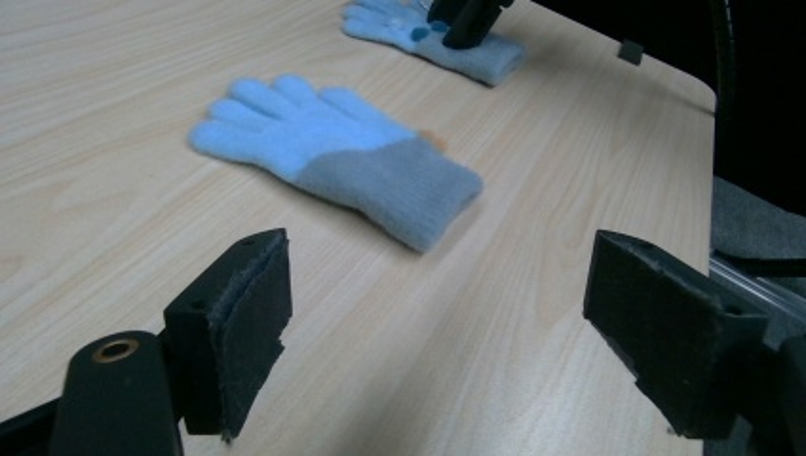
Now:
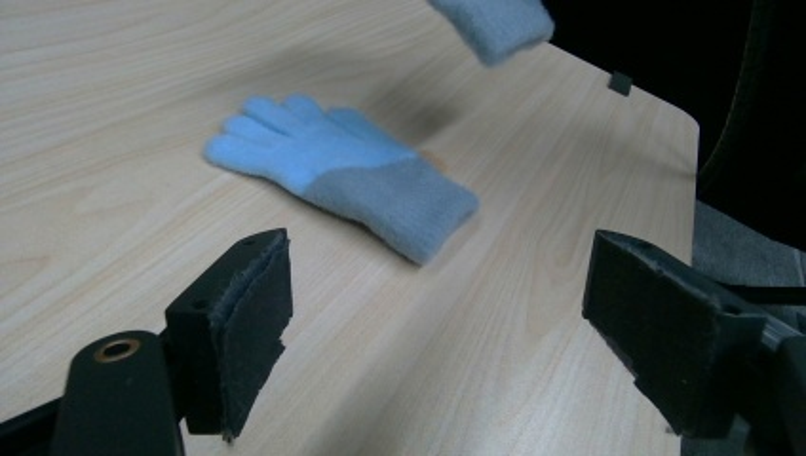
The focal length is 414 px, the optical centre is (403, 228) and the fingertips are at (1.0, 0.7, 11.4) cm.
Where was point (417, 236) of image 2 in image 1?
[417, 222]
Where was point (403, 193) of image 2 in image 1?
[401, 176]
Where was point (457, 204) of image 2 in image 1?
[459, 186]
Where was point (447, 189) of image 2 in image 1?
[449, 170]
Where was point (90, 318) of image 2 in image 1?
[69, 321]
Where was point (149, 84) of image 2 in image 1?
[130, 69]
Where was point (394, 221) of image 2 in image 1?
[392, 207]
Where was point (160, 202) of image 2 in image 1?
[143, 194]
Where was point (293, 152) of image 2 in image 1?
[284, 137]
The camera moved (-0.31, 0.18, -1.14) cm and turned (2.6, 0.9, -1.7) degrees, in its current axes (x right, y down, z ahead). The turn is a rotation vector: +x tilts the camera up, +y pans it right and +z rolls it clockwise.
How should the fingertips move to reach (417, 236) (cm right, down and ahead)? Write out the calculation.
Same point in image 1: (417, 222)
Lens distortion: small
Without the rotation = (417, 222) rotated by (-2.6, -0.9, 1.7) degrees = (410, 241)
Parallax in x = 410 - 417 = -7 px, too small to triangulate
Depth: about 18.0 cm
Right of the camera = (x - centre x) * depth / focal length = (417 - 403) * 18.0 / 414 = 0.6 cm
Down from the camera = (y - centre y) * depth / focal length = (236 - 228) * 18.0 / 414 = 0.3 cm
Offset = (right, down, depth) - fingertips = (0.6, 0.3, 18.0) - (1.0, 0.7, 11.4) = (-0.4, -0.4, 6.6) cm
Between the fingers? no
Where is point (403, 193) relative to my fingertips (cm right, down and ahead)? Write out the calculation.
Same point in image 1: (401, 176)
Lens distortion: small
Without the rotation = (401, 176) rotated by (-2.6, -0.9, 1.7) degrees = (396, 195)
Parallax in x = 396 - 403 = -7 px, too small to triangulate
Depth: about 19.5 cm
Right of the camera = (x - centre x) * depth / focal length = (403 - 403) * 19.5 / 414 = 0.0 cm
Down from the camera = (y - centre y) * depth / focal length = (193 - 228) * 19.5 / 414 = -1.6 cm
Offset = (right, down, depth) - fingertips = (0.0, -1.6, 19.5) - (1.0, 0.7, 11.4) = (-1.0, -2.3, 8.1) cm
Between the fingers? no
